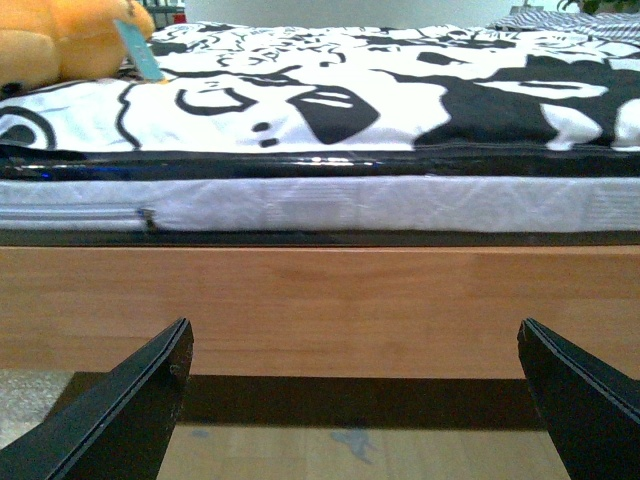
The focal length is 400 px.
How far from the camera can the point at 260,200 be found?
32.6 centimetres

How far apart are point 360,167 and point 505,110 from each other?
142 millimetres

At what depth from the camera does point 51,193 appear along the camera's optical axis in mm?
325

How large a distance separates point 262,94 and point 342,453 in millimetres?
531

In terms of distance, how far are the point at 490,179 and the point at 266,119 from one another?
0.191m

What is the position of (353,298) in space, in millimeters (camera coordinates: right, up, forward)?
(31, -50, 365)

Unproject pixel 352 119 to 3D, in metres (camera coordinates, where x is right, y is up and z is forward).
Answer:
(0.027, 0.104, 0.330)

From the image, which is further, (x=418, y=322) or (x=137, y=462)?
(x=418, y=322)

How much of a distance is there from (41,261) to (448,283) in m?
0.359

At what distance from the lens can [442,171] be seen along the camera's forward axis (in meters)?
0.318

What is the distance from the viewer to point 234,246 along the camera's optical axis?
344 millimetres

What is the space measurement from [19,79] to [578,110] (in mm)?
494

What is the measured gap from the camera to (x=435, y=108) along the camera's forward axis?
34.7 centimetres

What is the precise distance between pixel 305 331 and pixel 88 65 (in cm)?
33.7

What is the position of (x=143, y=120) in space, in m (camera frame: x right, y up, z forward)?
(-0.152, 0.107, 0.340)

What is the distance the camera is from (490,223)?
13.29 inches

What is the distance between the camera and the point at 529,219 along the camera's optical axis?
1.103 feet

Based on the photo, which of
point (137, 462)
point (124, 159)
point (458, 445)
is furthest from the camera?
point (458, 445)

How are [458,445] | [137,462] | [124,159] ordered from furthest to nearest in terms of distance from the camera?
[458,445] > [124,159] > [137,462]

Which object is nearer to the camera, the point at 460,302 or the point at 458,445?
the point at 460,302

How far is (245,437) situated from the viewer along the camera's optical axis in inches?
24.90

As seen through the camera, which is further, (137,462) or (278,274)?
(278,274)

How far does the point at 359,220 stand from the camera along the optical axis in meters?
0.336
